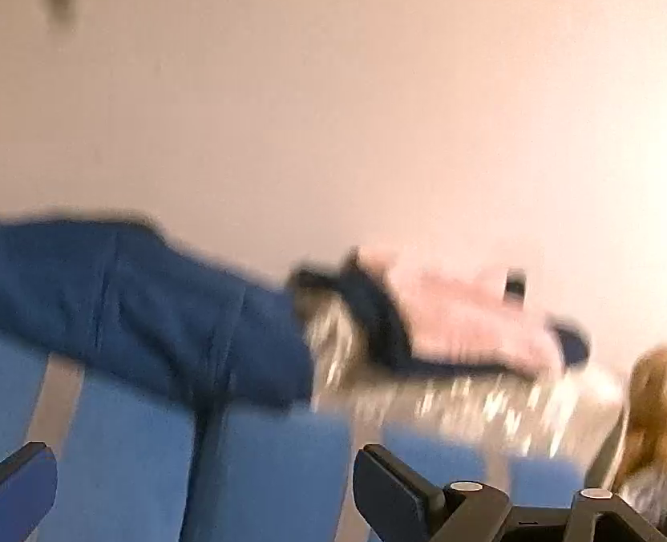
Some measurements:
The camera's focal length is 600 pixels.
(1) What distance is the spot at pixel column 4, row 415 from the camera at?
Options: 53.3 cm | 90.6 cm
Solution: 53.3 cm
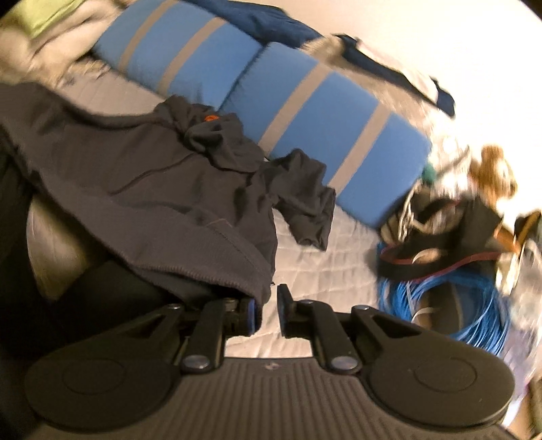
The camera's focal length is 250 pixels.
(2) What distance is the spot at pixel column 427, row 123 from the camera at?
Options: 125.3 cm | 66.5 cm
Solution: 66.5 cm
